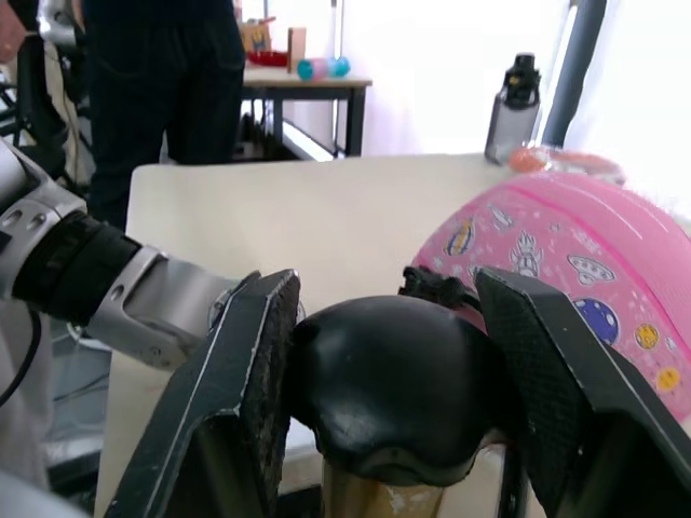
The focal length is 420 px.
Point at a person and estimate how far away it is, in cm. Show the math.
Location: (163, 75)
Opposite edges: (90, 115), (239, 111)
Size in pixels = √((239 − 90)² + (115 − 111)²) = 149 px
Physical size ≈ 37.7 cm
Distance from the camera = focal length × physical size ÷ size in pixels = 420 × 37.7 ÷ 149 = 106.3 cm
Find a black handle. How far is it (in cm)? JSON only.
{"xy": [394, 377], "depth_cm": 7.1}
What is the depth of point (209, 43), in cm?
102.5
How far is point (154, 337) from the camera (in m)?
0.24
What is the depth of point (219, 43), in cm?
103.9
